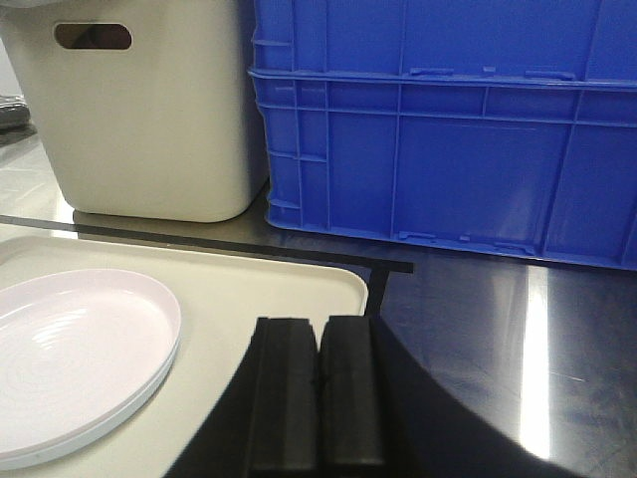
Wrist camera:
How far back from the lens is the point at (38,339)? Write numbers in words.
thirty-eight centimetres
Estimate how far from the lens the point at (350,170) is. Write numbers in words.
forty-seven centimetres
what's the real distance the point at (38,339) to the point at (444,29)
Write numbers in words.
thirty-nine centimetres
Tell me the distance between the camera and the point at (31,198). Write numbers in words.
sixty-two centimetres
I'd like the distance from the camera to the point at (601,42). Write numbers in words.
thirty-six centimetres
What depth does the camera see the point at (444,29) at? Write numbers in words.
thirty-nine centimetres
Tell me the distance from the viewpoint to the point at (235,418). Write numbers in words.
eight centimetres
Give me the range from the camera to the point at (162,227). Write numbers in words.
fifty-four centimetres
